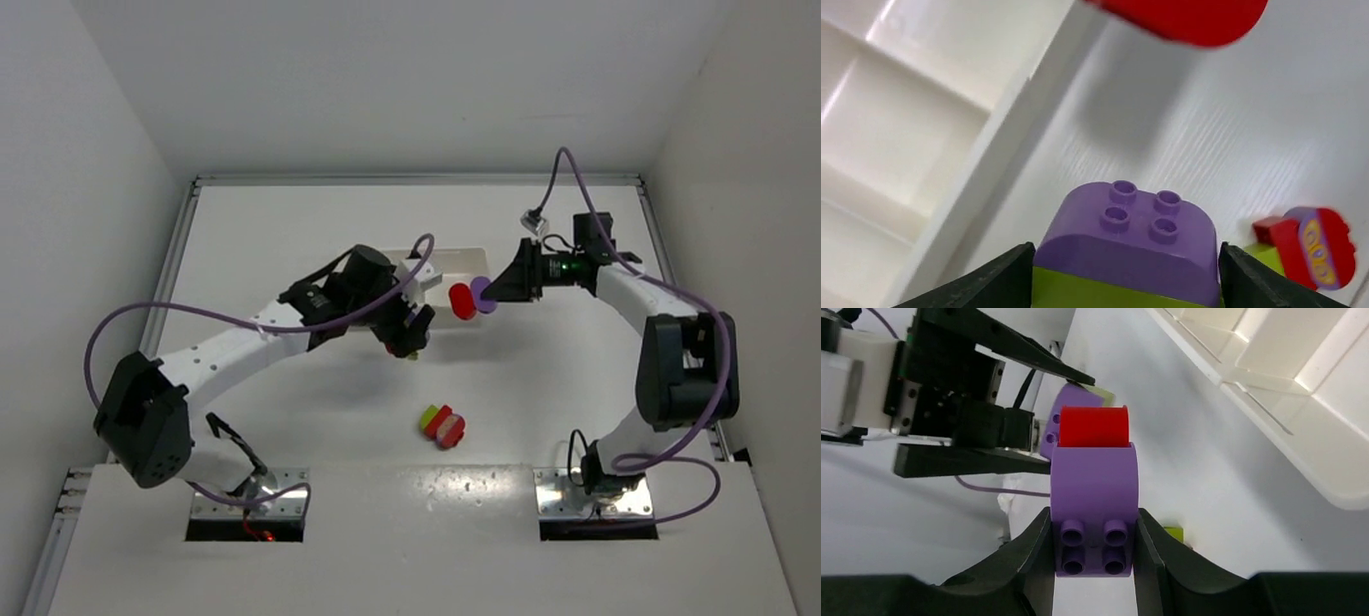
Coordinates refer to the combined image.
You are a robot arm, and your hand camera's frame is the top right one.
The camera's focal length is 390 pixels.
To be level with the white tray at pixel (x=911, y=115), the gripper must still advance 14.3 cm.
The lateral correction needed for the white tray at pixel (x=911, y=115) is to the left.
